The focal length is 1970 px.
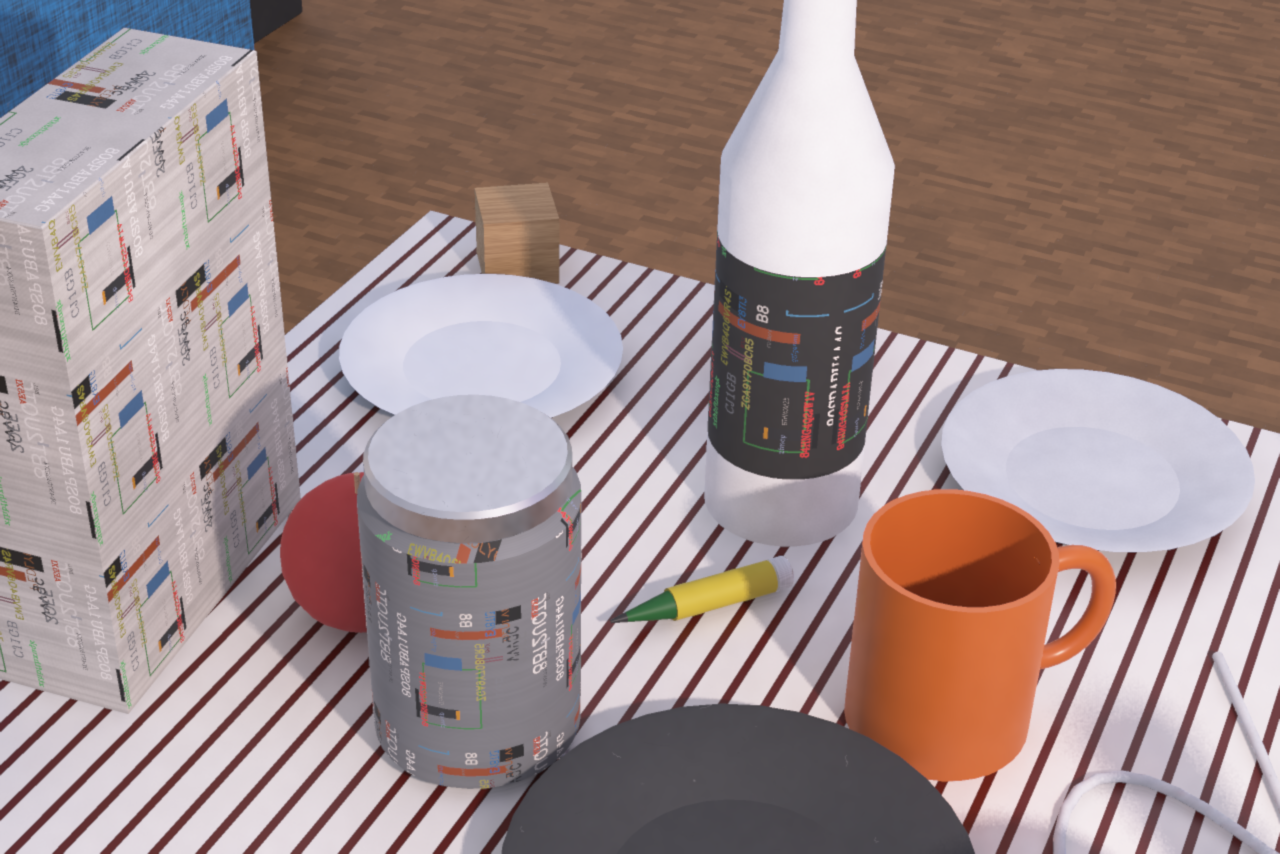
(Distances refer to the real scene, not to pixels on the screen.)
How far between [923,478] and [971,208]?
180.9 centimetres

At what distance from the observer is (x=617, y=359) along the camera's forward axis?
104.5 centimetres

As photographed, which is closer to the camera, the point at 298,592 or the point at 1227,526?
the point at 298,592

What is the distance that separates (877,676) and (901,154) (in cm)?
213.9

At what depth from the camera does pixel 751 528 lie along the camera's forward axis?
941mm

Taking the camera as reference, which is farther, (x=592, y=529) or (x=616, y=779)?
(x=592, y=529)

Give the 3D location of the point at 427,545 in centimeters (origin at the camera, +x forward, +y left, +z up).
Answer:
(73.5, 7.9, -4.4)

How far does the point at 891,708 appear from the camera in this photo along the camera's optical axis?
0.807 m

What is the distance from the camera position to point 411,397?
3.346 feet

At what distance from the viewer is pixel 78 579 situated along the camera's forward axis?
802mm

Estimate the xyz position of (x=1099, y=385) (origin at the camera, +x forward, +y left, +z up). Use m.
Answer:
(1.034, -0.241, 0.022)

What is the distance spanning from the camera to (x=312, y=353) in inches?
42.12

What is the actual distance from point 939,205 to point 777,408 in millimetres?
1905

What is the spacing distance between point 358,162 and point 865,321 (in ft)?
6.624

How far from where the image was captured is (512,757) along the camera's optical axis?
2.611ft

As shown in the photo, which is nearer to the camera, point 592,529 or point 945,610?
point 945,610

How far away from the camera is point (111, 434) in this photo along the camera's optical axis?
0.778 m
